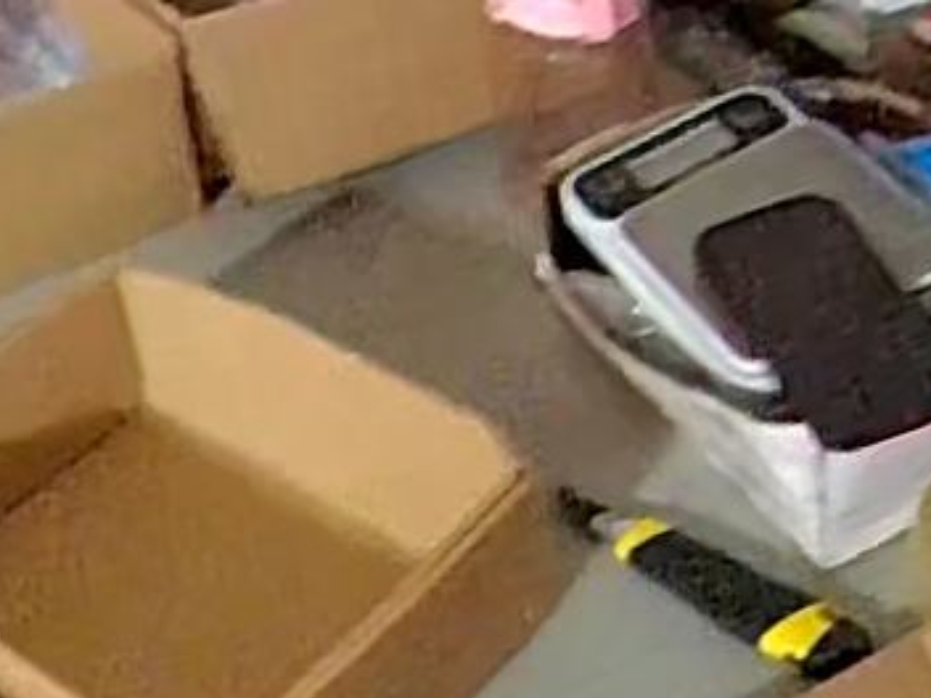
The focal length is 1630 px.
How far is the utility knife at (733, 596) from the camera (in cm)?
83.3
